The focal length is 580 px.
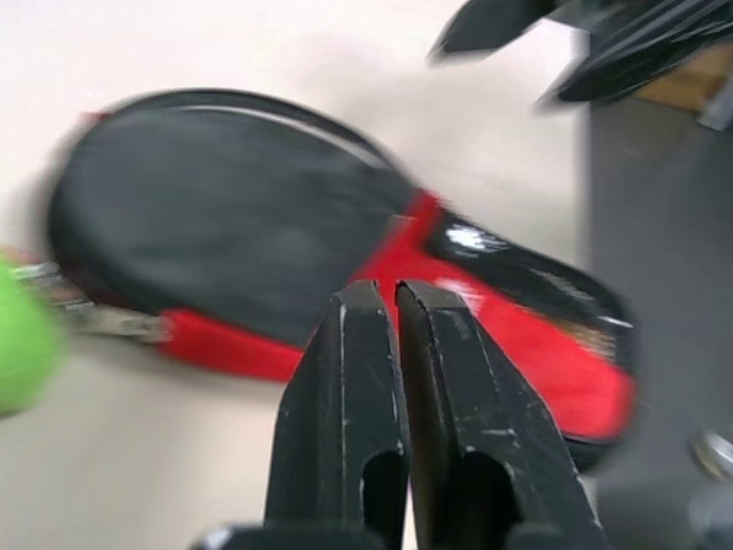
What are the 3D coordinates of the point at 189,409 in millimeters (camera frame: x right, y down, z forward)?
(-63, 48, 202)

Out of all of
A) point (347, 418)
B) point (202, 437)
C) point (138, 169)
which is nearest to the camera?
point (347, 418)

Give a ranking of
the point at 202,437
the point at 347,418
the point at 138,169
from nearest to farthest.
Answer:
1. the point at 347,418
2. the point at 202,437
3. the point at 138,169

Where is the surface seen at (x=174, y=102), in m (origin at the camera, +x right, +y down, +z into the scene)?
(-0.108, -0.097, 0.312)

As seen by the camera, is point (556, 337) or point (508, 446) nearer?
point (508, 446)

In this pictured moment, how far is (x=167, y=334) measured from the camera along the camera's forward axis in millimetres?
206

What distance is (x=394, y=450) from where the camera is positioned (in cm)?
6.2

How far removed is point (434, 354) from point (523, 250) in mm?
215

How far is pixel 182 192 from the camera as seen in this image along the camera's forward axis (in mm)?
264

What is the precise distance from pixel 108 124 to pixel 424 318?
0.256m

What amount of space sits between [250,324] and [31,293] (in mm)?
81

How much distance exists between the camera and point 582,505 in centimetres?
6.4

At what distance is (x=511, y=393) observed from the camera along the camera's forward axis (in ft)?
0.232

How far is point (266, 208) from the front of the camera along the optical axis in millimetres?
272

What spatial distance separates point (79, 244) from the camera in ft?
0.709

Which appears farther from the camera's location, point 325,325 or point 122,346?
point 122,346

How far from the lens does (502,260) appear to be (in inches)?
10.59

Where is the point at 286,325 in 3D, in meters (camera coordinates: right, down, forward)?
(-0.031, 0.020, 0.219)

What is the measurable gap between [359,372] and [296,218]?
8.21 inches

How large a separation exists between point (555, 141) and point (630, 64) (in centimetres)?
22.9

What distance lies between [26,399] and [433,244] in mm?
174

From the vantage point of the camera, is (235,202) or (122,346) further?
(235,202)

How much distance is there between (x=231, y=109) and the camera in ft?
1.070
